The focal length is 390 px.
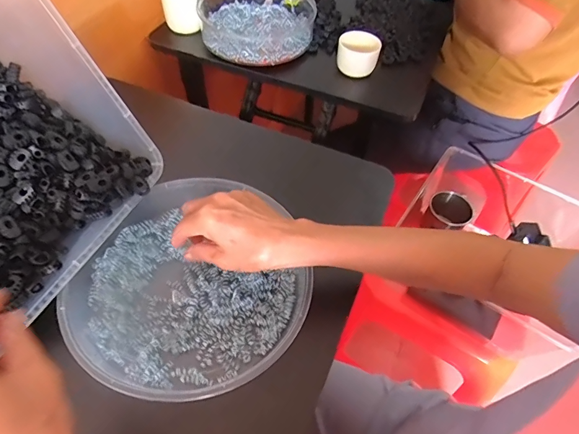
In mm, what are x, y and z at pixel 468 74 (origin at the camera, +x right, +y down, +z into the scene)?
(371, -295, 801)

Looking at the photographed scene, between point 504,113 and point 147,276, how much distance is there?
79.6 centimetres

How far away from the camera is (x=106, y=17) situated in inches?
26.15

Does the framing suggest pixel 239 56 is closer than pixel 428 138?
Yes

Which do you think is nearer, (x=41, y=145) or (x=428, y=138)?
(x=41, y=145)

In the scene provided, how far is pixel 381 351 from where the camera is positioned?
3.615 feet

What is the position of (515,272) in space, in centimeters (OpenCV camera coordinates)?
(20.1, 4.9, 34.4)

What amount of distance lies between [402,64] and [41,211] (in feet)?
1.964

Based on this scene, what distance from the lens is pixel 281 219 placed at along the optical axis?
362 mm

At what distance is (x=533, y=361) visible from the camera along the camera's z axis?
59.2 centimetres

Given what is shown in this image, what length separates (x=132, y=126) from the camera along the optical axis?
41.4 cm

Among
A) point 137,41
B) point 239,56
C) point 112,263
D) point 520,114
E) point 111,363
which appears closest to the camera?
point 111,363

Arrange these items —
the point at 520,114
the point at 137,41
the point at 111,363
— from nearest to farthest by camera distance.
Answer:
the point at 111,363 → the point at 137,41 → the point at 520,114

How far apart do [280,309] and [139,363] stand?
0.137 meters

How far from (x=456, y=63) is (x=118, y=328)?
809 millimetres

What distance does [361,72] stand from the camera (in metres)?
0.634

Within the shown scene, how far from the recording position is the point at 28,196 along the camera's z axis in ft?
1.214

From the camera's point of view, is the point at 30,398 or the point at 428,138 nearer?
the point at 30,398

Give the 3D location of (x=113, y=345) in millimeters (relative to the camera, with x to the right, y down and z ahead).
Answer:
(-164, 119, 360)

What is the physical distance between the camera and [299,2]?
28.78 inches

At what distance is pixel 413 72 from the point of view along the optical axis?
2.243 ft

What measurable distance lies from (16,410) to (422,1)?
93.4cm

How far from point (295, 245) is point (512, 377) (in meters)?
0.528
